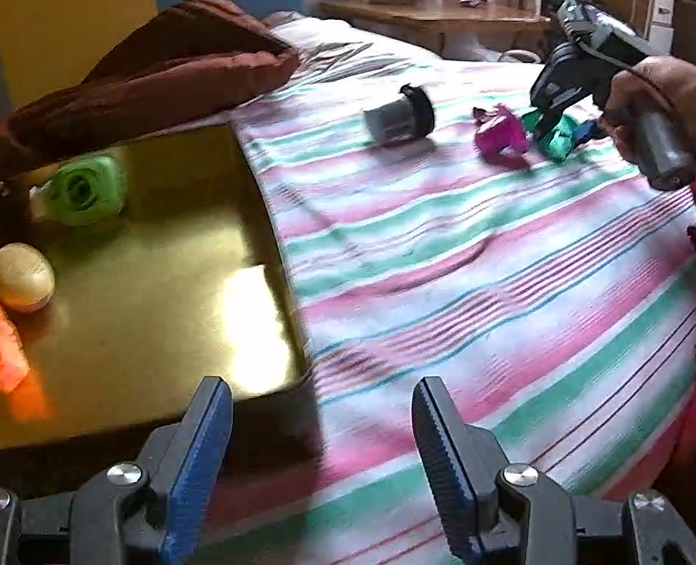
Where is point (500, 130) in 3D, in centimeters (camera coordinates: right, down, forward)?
(14.8, -14.4, 40.5)

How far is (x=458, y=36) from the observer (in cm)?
110.3

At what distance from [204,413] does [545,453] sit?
16.1cm

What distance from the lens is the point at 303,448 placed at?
18.2cm

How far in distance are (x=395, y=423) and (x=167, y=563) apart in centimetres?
14.9

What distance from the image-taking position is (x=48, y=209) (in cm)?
29.9

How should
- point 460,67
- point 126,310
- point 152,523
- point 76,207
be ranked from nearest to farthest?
point 152,523, point 126,310, point 76,207, point 460,67

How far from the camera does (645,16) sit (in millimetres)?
1518

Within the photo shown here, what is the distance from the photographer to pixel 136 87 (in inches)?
17.99

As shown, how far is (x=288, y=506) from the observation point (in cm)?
17.0

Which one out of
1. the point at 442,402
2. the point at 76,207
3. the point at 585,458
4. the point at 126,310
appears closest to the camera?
the point at 442,402

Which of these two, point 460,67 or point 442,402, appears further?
point 460,67

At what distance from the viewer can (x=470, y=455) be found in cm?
8.5

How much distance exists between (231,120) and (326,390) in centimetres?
39.0

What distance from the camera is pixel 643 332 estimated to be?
239 millimetres

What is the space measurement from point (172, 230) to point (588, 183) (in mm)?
370

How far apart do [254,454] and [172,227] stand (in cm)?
20.9

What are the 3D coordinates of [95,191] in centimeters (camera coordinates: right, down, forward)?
(-19.0, -6.7, 30.1)

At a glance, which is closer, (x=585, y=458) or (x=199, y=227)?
(x=585, y=458)

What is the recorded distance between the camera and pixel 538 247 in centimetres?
30.7

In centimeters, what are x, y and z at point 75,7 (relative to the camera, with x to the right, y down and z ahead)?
(-58.6, -59.7, 72.5)

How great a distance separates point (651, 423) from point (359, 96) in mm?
496

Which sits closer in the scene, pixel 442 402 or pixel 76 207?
pixel 442 402
